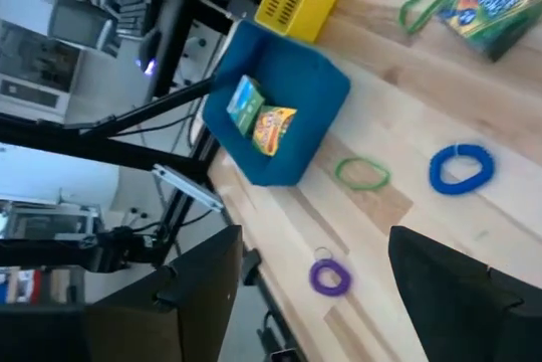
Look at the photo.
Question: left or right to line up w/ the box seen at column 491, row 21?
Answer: Right

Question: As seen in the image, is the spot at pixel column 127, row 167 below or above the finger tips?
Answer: Above

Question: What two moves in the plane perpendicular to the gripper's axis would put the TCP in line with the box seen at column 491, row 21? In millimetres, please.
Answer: 163 mm right / 87 mm up

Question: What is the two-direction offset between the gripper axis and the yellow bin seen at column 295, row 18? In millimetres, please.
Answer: 3 mm right / 111 mm up

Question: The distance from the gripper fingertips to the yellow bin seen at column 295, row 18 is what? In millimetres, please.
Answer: Approximately 419 mm

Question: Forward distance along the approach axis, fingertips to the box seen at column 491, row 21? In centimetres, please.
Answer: Approximately 20.6 cm

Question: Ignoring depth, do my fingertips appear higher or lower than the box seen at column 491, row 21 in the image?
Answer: Lower

